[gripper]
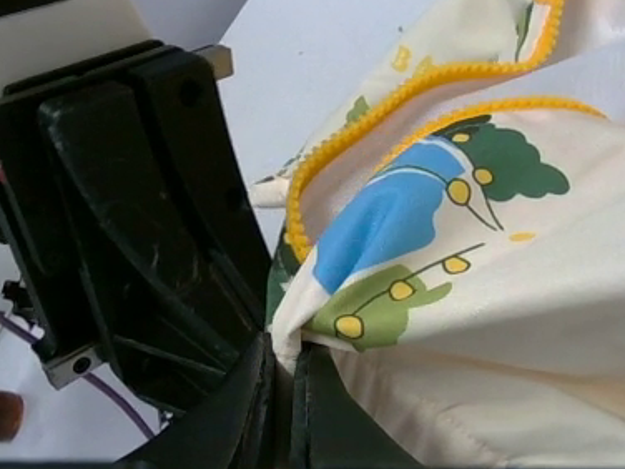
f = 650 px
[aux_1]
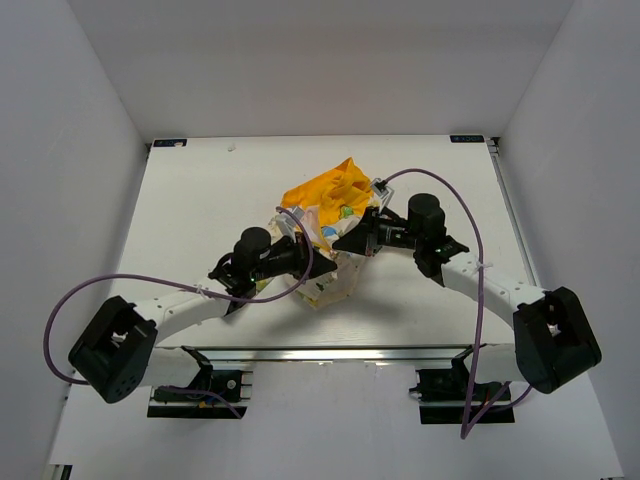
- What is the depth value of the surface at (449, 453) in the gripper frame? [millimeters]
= 130
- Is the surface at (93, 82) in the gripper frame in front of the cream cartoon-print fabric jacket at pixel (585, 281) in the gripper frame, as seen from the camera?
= no
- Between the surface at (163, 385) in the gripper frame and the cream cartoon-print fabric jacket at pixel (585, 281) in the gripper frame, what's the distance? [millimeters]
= 140
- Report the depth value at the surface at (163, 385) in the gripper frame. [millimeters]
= 209
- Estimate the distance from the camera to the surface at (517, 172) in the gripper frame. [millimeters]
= 141
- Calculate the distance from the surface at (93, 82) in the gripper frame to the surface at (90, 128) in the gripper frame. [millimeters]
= 17
